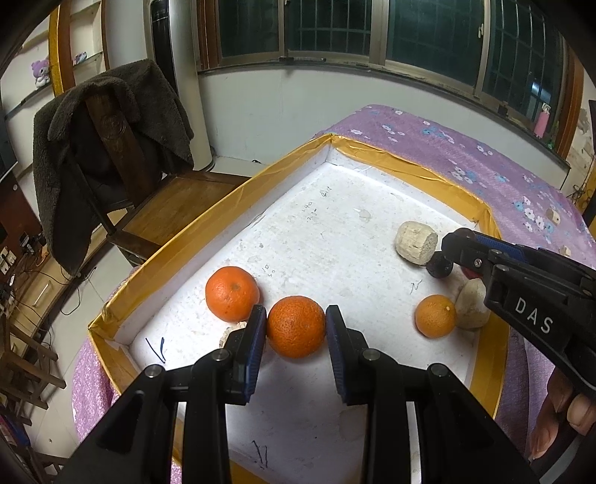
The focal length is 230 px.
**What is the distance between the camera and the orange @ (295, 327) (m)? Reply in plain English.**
0.108 m from the camera.

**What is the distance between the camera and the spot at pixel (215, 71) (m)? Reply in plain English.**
1.229 m from the camera.

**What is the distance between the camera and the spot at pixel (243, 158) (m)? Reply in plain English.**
1.759 m from the camera.

